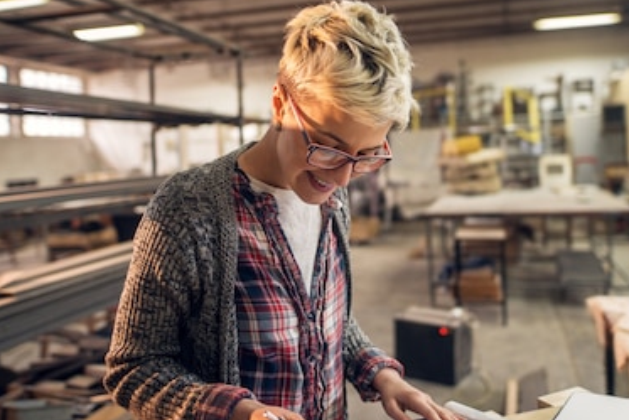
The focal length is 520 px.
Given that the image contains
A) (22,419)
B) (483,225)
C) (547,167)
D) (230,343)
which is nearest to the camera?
(230,343)

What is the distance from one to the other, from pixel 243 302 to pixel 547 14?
10.1 meters

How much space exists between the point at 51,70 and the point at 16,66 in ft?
2.77

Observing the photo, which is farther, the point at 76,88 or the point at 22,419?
the point at 76,88

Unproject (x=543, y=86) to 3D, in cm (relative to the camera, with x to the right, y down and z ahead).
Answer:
(462, -249, 1020)

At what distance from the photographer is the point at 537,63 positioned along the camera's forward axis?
33.7 ft

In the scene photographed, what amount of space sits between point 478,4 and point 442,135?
2.42 meters

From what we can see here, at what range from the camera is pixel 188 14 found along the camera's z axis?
30.0 feet

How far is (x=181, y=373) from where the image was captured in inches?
35.7

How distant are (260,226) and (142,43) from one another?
463 inches

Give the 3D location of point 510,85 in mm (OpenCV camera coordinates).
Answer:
(4006, -2564, 10383)

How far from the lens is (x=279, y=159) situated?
40.0 inches

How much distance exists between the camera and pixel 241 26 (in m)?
10.0

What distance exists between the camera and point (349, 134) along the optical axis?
0.90 m

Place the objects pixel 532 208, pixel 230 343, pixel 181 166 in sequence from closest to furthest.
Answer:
pixel 230 343 < pixel 532 208 < pixel 181 166

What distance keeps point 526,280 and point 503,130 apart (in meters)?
3.86

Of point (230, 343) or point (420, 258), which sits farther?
point (420, 258)

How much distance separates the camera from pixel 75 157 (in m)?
12.8

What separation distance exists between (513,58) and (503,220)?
5.72m

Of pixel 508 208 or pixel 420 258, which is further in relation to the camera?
pixel 420 258

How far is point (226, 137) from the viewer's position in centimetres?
1215

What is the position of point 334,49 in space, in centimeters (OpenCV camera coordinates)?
(3, -27, 85)

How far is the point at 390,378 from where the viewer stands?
1.07 m
